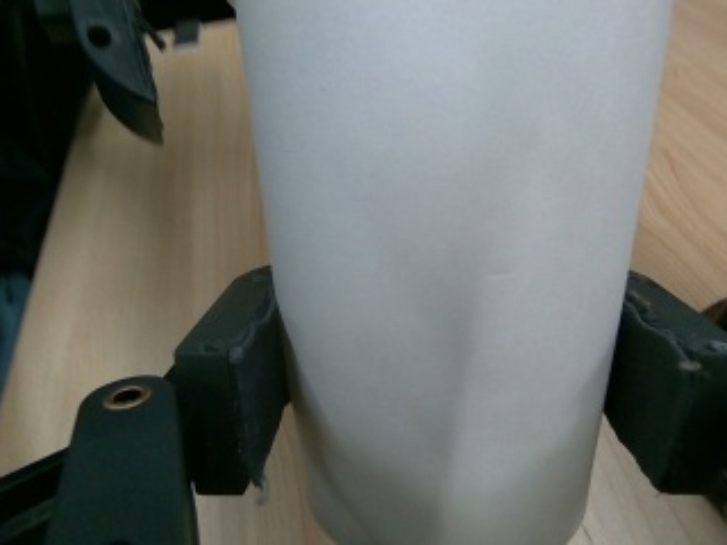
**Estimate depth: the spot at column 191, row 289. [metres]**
0.244 meters

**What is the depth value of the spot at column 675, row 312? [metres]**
0.074 meters

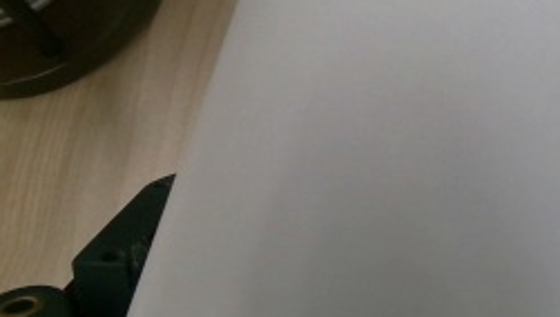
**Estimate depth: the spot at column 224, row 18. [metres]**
0.189 meters

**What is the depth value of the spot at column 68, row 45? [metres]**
0.173 meters

